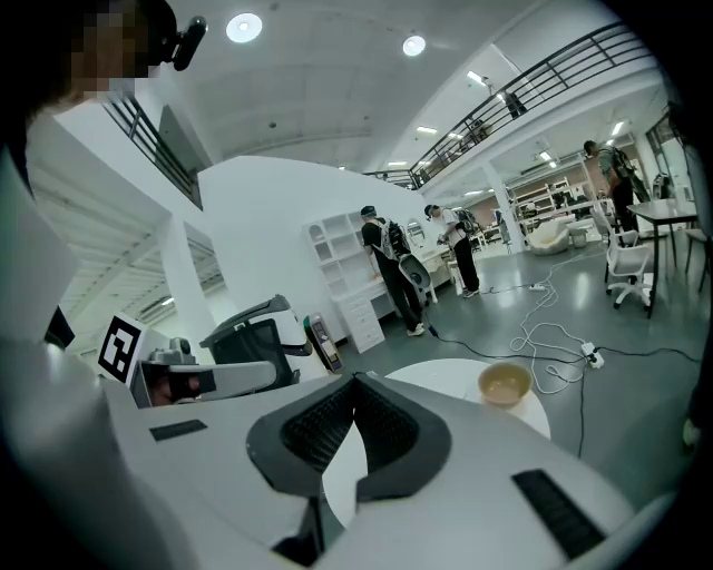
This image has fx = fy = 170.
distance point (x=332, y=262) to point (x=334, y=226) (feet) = 1.9
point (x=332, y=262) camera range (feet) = 7.5
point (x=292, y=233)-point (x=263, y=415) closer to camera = point (x=263, y=415)
